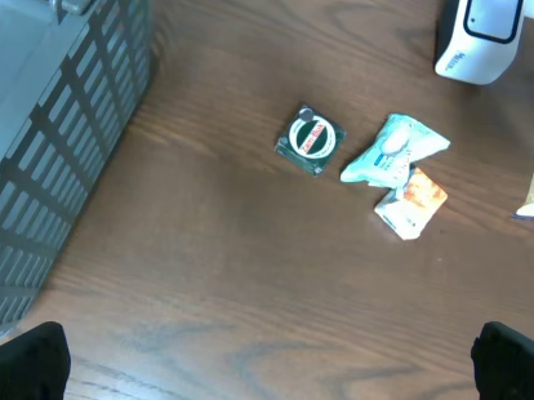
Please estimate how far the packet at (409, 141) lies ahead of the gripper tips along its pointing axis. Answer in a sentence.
The along-axis distance from the fingertips to the packet at (409, 141) works out to 15.9 inches.

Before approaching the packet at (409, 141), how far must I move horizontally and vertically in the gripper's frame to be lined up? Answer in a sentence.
The in-plane displacement from the gripper axis to the packet at (409, 141) amounts to 6.6 inches to the right and 3.3 inches down.

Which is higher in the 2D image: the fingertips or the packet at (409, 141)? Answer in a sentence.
The packet at (409, 141) is higher in the 2D image.

